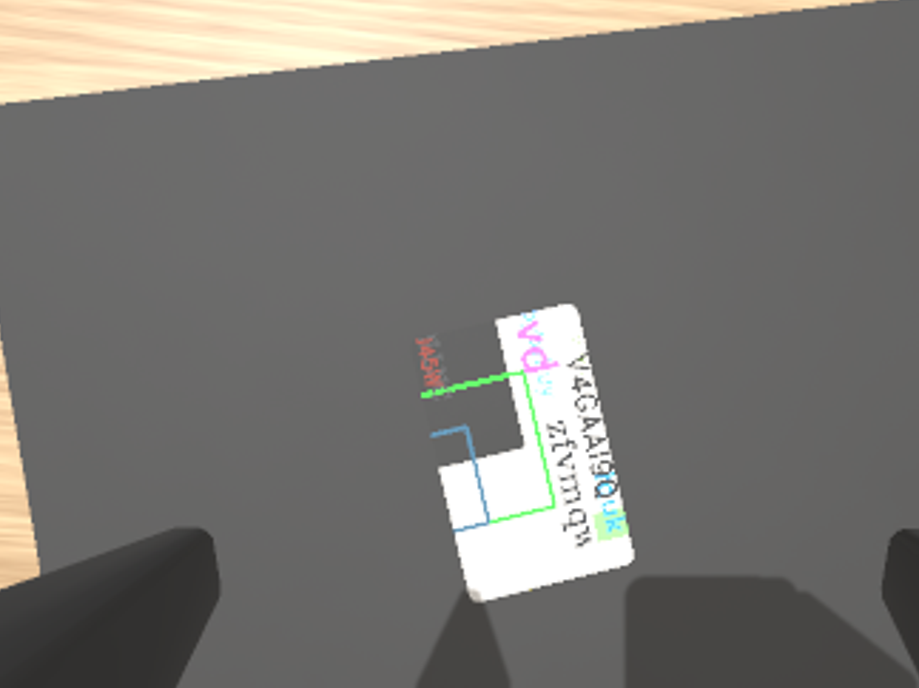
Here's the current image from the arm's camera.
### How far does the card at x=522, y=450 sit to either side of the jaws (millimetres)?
Left: 10 millimetres

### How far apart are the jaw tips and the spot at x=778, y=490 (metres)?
0.166 metres

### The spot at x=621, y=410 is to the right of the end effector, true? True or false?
True

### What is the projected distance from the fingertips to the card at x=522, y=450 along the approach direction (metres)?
0.133 metres

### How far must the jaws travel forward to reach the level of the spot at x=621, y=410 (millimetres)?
140 millimetres

